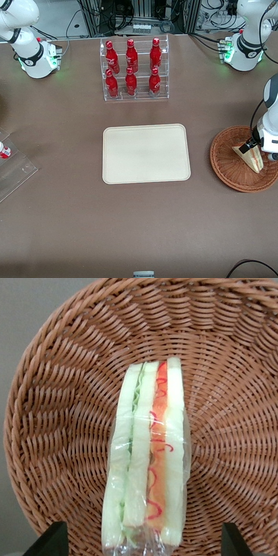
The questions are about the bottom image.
Q1. What planar move lines the claw up with the sandwich @ (147,470), no forward motion?
A1. 0.1 cm to the right / 3.5 cm up

Q2. Measured only along the gripper's pointing direction, how far away from the fingertips is the sandwich @ (147,470)?
A2. ~0.7 cm

